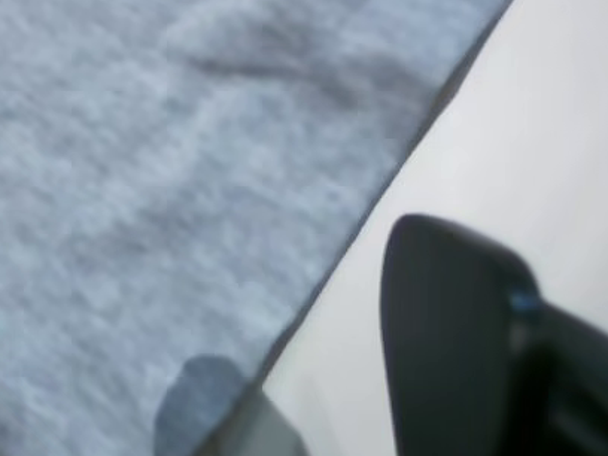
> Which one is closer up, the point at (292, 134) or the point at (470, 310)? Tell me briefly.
Going with the point at (470, 310).
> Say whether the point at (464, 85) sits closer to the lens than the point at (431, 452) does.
no
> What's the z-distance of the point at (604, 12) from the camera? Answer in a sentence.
I'd say 16.4 centimetres.
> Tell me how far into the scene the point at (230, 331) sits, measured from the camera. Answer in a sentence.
It's 18.1 centimetres away.
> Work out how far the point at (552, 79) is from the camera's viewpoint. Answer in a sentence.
It's about 16.6 centimetres away.
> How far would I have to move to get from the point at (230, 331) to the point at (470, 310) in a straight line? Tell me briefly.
Best guess: 9.9 centimetres.
